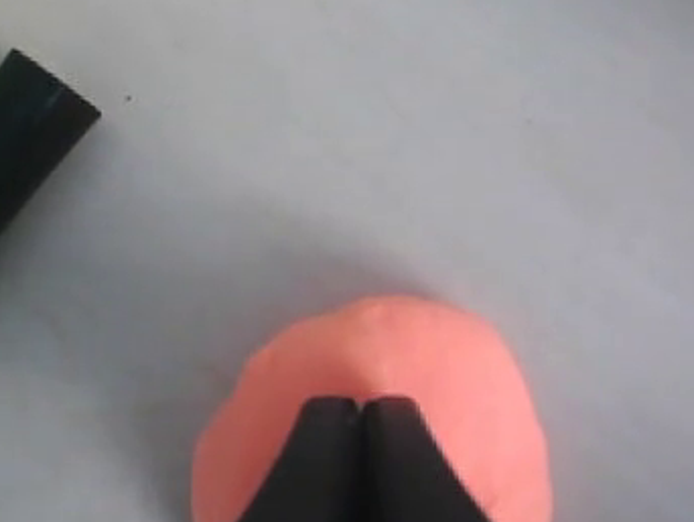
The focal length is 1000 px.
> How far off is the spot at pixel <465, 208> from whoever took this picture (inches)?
5.9 in
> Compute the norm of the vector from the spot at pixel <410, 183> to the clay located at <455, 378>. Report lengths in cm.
3.4 cm
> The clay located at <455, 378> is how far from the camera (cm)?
13.0 cm
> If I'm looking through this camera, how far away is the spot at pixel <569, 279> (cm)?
14.6 cm
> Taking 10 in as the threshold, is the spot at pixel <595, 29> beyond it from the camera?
no
